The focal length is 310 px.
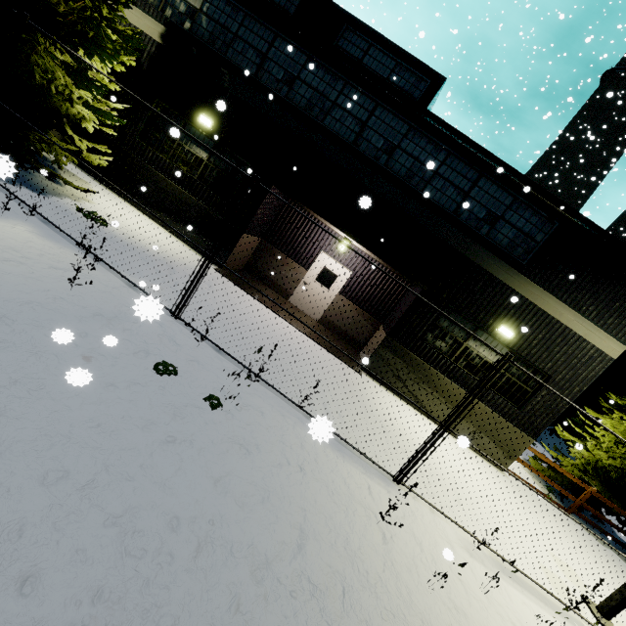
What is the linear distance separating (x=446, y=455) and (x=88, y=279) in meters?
9.59

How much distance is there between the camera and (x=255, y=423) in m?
4.88

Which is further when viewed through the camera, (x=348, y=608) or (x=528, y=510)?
(x=528, y=510)

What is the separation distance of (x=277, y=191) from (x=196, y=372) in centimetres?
802

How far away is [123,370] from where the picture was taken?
13.6 ft

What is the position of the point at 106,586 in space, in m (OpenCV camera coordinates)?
(-1.49, 1.96, 2.25)

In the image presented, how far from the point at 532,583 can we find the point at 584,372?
6846mm

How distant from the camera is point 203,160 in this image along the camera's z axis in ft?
35.4

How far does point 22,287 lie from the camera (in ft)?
14.3

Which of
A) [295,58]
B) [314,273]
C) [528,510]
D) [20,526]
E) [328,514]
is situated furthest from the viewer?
[314,273]

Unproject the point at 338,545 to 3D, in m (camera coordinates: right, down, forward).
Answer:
(0.32, 2.84, 3.83)

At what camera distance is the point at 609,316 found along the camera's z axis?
9539 mm

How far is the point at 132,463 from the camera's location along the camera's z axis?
10.3 feet

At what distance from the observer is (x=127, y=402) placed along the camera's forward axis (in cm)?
374

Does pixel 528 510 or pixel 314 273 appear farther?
pixel 314 273

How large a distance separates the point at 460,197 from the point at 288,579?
1037cm

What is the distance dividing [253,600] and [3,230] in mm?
6551

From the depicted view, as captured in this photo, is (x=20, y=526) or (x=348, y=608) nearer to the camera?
(x=20, y=526)

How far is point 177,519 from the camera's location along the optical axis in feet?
9.62

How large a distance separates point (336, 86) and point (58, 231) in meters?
8.78

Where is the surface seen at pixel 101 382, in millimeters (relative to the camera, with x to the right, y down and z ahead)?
(-2542, 840, 3758)

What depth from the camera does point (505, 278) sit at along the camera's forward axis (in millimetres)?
9805

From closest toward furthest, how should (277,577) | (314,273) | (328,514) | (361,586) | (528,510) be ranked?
1. (277,577)
2. (361,586)
3. (328,514)
4. (528,510)
5. (314,273)
